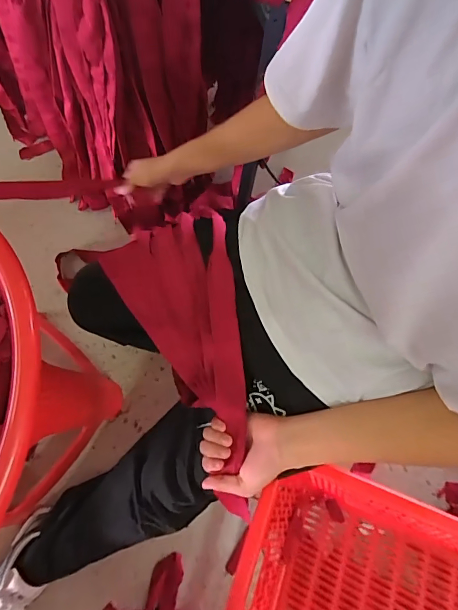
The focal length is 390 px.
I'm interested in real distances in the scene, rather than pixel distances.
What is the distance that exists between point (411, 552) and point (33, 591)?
75.3cm

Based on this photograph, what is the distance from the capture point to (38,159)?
3.802 feet

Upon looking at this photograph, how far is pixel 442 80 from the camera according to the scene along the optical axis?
0.224 m

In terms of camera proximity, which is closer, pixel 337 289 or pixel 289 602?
pixel 337 289

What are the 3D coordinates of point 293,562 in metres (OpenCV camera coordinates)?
(0.131, 0.532, 0.955)

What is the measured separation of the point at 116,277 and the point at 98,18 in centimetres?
42.3

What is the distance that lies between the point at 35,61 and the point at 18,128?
24.20 inches

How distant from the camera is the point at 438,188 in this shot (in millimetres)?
273

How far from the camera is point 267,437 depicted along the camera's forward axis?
54.4cm

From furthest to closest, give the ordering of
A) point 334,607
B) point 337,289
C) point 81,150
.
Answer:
point 334,607 > point 81,150 > point 337,289

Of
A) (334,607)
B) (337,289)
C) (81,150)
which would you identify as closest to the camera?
(337,289)

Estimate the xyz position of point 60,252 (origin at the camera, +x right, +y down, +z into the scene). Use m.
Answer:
(-0.472, -0.156, 1.051)

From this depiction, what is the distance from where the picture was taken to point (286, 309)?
51.1 cm

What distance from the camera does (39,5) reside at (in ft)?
1.741

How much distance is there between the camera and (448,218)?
0.927 feet

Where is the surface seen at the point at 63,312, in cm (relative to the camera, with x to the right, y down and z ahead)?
(-45.1, 0.9, 105.0)

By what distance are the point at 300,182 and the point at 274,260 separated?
11.6 centimetres

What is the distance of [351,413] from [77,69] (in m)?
0.700

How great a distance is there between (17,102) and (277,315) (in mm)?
1075

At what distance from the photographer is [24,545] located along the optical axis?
0.845m

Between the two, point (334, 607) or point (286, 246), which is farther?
point (334, 607)

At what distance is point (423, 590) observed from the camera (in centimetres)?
90.4
